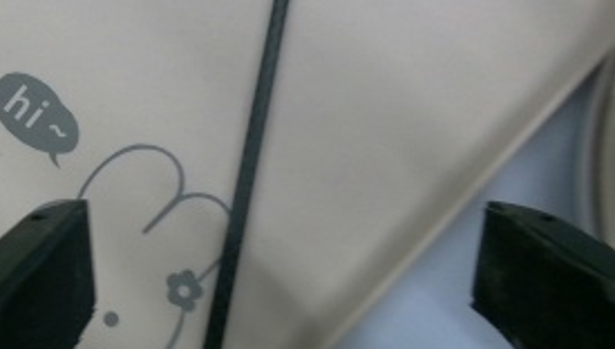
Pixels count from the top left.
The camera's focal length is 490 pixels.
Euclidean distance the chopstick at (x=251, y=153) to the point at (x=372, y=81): 4.6cm
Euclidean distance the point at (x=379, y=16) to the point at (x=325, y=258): 8.1cm
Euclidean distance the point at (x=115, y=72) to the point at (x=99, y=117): 1.5cm
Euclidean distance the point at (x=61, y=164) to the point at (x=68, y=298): 7.7cm
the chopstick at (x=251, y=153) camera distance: 15.3cm
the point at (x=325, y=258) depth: 15.3cm
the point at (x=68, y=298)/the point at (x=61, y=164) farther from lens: The point at (x=61, y=164)
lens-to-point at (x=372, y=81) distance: 16.3cm
